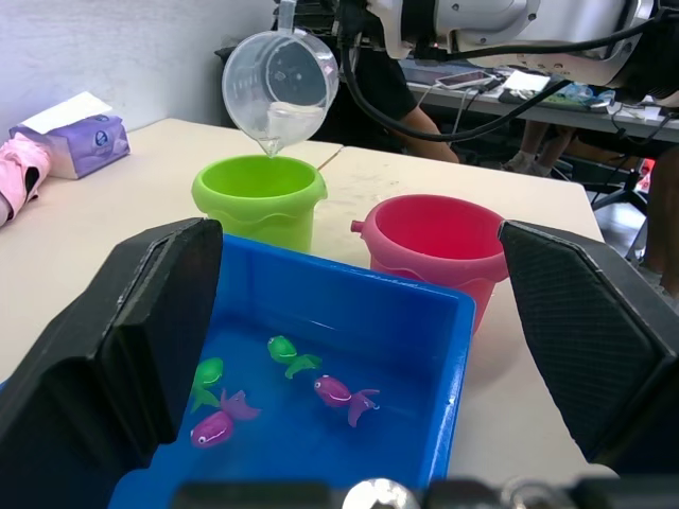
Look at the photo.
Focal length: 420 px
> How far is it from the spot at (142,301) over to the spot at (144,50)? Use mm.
897 millimeters
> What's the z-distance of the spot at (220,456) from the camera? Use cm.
22.9 centimeters
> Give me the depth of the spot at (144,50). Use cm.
79.0 centimeters
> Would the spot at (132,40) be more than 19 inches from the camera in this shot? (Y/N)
Y
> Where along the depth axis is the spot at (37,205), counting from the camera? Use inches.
20.9 inches
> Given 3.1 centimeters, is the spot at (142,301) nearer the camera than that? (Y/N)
N
